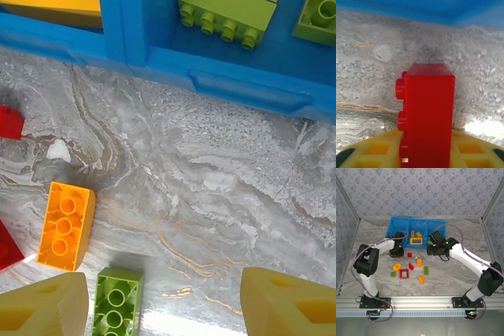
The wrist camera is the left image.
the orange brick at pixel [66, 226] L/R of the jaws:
left
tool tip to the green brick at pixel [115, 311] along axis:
3.7 inches
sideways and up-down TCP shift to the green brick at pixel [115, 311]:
left by 1.3 inches / down by 4.8 inches
